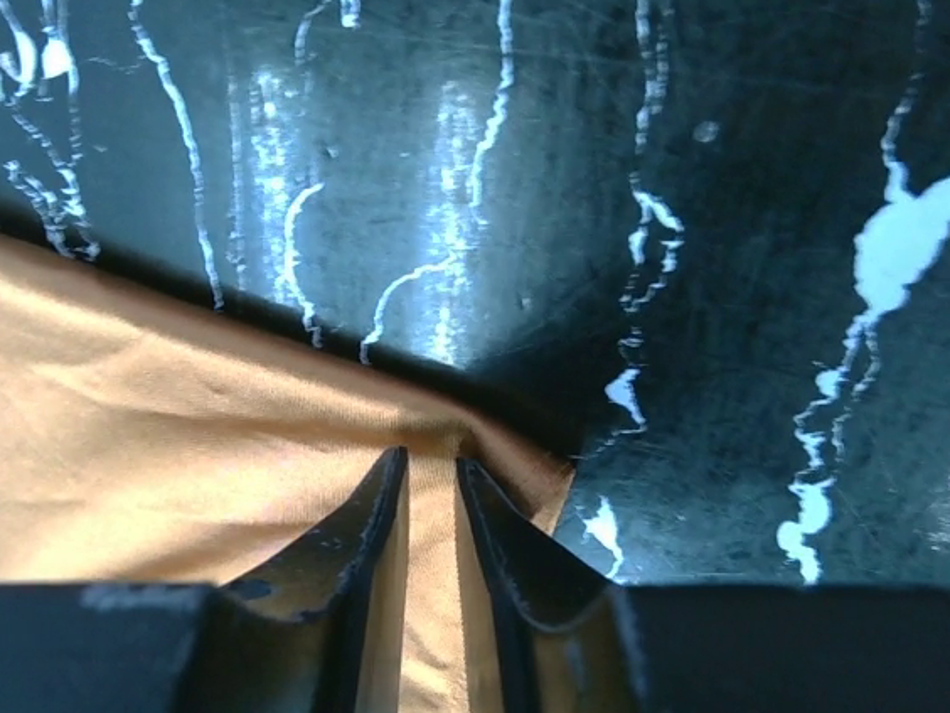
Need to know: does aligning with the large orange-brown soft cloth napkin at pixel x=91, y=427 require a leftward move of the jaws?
yes
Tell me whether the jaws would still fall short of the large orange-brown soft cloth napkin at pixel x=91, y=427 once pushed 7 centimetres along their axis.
no
